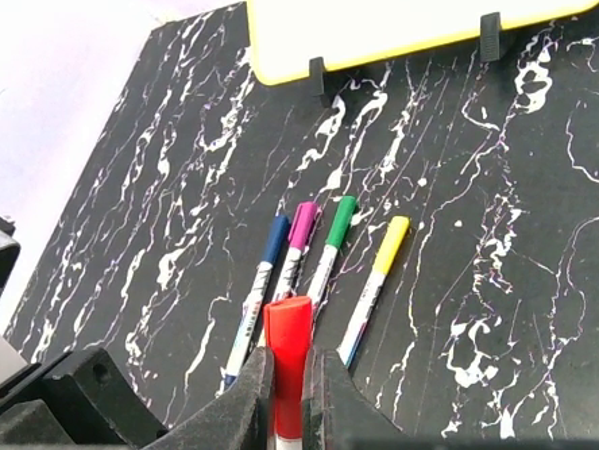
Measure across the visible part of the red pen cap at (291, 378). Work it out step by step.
Actual size ≈ 4.0 cm
Edge pixels: (286, 298), (295, 438)
Size in the image = sqrt((295 - 286)^2 + (438 - 298)^2) = 140 px
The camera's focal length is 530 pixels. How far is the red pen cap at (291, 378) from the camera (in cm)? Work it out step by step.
Depth = focal length * actual size / size in the image = 530 * 4.0 / 140 = 15.1 cm
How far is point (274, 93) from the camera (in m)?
0.52
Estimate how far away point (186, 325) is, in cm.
45.8
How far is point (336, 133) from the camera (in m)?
0.45
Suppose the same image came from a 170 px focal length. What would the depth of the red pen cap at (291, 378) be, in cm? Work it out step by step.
Depth = focal length * actual size / size in the image = 170 * 4.0 / 140 = 4.9 cm
